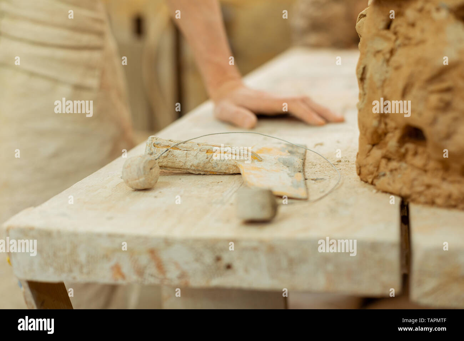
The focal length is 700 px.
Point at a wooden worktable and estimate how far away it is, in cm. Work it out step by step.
Position in the image: (216, 220)
Endpoints: (11, 256), (456, 214)
Size in pixels = √((456 − 11)² + (256 − 214)²) = 447 px
Actual size ≈ 48.7 cm
Distance from the camera = focal length × actual size / size in pixels = 700 × 48.7 / 447 = 76.3 cm
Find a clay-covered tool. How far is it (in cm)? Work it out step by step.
Position in the image: (241, 161)
Endpoints: (145, 148), (302, 173)
Size in pixels = √((302 − 145)² + (173 − 148)²) = 159 px
Actual size ≈ 20.5 cm
Distance from the camera = focal length × actual size / size in pixels = 700 × 20.5 / 159 = 90.3 cm
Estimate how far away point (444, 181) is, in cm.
77.7
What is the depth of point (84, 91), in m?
1.19
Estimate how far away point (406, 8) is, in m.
0.78
